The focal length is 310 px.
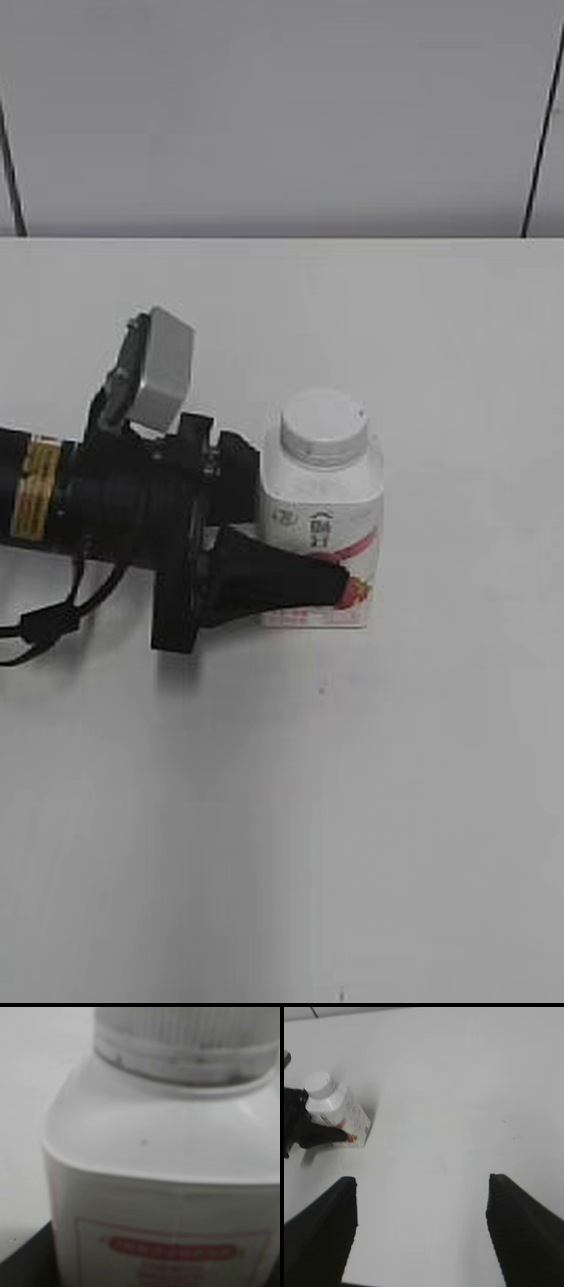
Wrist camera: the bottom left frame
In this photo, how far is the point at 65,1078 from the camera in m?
0.27

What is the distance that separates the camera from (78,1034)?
0.37 metres

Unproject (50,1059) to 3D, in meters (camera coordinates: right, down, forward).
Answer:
(-0.085, -0.082, 0.298)

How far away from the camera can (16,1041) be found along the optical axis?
0.33m

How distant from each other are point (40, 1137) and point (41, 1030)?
0.716ft

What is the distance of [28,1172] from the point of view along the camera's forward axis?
6.69 inches

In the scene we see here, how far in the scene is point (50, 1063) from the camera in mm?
292

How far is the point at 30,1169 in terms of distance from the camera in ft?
0.56

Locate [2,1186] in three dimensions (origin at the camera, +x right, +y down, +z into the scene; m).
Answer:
(-0.068, 0.019, 0.160)

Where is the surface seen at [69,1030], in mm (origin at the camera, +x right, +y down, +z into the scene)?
(-85, -138, 375)

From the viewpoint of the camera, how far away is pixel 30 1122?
0.688 ft

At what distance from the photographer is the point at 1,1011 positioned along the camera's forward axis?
408 mm

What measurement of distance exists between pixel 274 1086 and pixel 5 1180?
254 mm

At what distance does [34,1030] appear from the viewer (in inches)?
14.33
